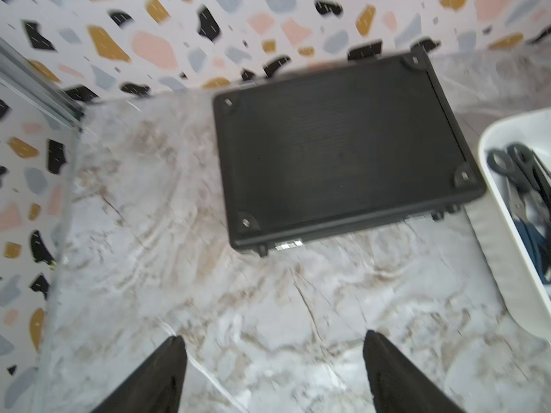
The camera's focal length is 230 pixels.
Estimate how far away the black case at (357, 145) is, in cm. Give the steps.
Real size ≈ 28.7 cm
Edges: (221, 179), (456, 121)
Size in the image = √((456 - 221)² + (179 - 121)²) = 242 px
Depth = focal length × real size / size in the image = 230 × 28.7 / 242 = 27.3 cm
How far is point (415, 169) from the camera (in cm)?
26.3
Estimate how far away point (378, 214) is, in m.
0.26
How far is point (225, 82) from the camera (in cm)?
38.7
